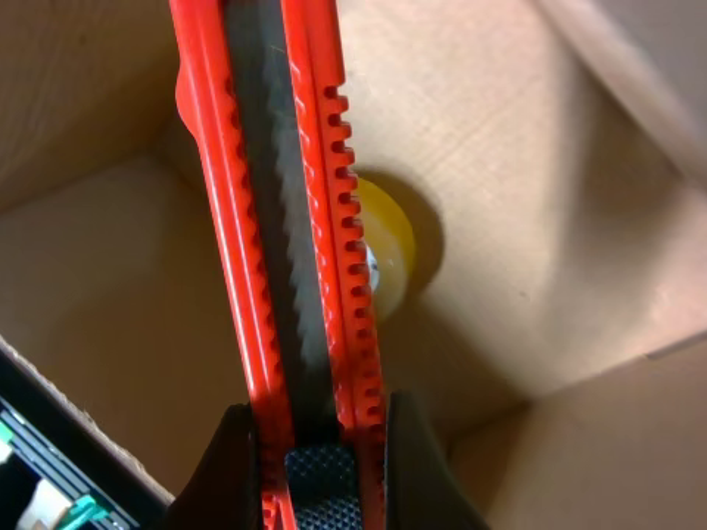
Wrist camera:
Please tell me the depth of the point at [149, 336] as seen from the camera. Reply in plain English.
I'd estimate 15.2 centimetres.
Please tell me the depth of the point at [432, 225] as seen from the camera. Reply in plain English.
I'd estimate 17.2 centimetres.
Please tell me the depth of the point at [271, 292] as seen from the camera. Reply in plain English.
I'd estimate 7.4 centimetres.
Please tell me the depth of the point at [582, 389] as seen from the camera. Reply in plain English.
I'd estimate 18.3 centimetres.
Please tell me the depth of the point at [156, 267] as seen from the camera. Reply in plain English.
I'd estimate 16.7 centimetres.
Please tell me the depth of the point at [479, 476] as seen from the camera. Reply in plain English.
I'd estimate 18.9 centimetres.
